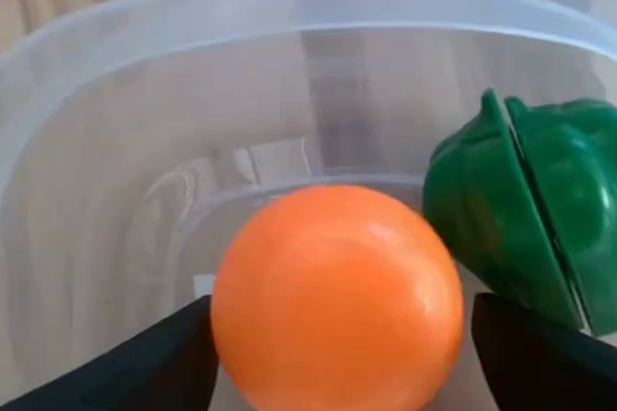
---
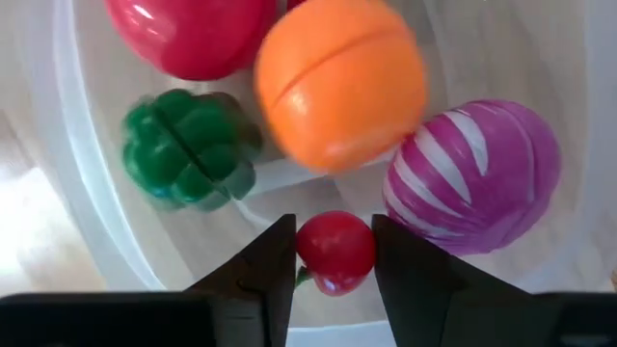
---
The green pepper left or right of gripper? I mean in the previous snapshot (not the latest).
right
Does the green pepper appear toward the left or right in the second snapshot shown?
left
